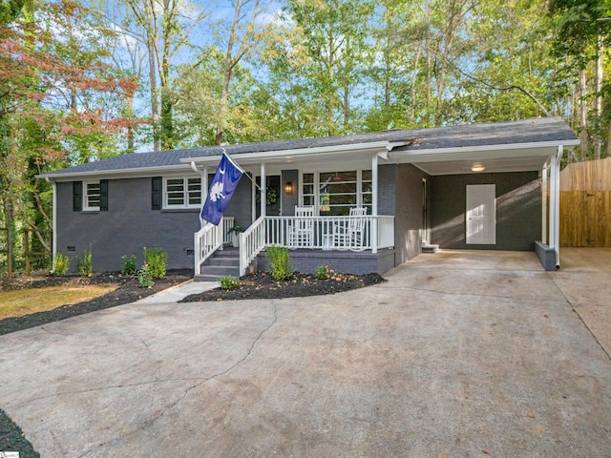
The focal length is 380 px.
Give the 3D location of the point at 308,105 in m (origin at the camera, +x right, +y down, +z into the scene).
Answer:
(0.19, -7.02, 21.56)

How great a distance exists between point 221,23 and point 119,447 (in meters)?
23.3

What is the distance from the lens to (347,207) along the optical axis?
9.99 m

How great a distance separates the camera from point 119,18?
20.2 meters

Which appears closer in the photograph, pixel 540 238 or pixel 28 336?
pixel 28 336

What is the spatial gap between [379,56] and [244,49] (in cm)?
815

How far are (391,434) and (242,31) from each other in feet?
74.9

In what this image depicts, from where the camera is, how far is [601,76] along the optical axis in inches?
669

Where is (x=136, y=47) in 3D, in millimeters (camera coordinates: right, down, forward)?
(-9900, -10686, 22297)

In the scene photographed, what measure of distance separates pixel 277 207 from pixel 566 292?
6.96 meters

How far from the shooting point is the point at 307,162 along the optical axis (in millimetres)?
9609

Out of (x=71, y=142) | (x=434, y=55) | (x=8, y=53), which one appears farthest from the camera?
(x=434, y=55)

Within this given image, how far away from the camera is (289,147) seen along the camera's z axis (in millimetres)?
10406

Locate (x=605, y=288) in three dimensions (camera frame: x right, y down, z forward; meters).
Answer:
(4.85, 0.96, 6.13)

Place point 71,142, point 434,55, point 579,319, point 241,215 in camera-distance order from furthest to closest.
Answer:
point 434,55 > point 71,142 > point 241,215 > point 579,319

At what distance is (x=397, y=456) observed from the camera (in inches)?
84.9

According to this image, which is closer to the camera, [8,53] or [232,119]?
[8,53]

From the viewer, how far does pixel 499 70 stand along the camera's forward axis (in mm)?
19594

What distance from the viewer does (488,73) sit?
20031 millimetres

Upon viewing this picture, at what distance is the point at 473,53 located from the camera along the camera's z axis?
68.3 ft

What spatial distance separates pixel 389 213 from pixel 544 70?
15740 mm

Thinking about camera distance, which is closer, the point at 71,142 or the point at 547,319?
the point at 547,319

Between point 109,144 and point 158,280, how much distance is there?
1418cm
